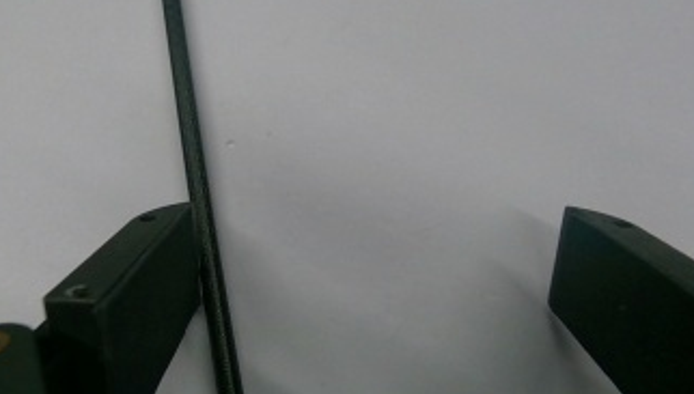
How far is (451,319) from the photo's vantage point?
0.108 m

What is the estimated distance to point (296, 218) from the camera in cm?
11.5

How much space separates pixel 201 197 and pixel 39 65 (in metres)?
0.066

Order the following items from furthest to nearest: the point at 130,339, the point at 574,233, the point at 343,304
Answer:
the point at 343,304 → the point at 574,233 → the point at 130,339

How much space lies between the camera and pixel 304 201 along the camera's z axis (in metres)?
0.118

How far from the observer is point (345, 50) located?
0.457 ft

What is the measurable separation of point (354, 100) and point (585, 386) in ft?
0.293

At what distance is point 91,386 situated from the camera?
0.201ft

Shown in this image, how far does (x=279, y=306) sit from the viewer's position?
0.106 meters

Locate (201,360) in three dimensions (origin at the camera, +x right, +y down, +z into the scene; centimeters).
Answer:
(-3.2, 3.5, 10.0)

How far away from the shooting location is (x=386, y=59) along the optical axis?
0.139 metres

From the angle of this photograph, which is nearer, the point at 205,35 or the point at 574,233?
the point at 574,233

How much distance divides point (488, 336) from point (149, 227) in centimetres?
7.6

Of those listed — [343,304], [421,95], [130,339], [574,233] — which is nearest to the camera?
[130,339]

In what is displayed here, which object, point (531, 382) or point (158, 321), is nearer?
point (158, 321)

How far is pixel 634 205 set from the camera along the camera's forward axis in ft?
0.408

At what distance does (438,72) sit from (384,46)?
18 mm

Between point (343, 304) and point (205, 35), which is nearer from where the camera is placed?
point (343, 304)

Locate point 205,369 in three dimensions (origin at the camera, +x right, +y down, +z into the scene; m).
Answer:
(-0.030, 0.037, 0.100)

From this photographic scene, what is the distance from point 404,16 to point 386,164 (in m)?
0.054

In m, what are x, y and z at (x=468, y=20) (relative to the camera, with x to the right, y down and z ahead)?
(0.038, -0.056, 0.148)

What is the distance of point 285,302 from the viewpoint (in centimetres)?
10.7

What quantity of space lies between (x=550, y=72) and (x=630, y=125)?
2.7 cm
